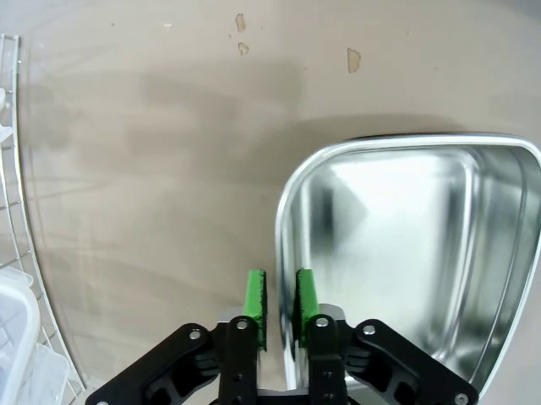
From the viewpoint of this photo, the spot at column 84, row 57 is 13.6 centimetres away.
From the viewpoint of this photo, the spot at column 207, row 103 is 14.4 centimetres away.
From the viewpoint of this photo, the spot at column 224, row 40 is 13.5 centimetres away.
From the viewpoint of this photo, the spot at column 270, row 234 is 16.2 centimetres away.
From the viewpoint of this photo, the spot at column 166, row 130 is 14.8 centimetres away.
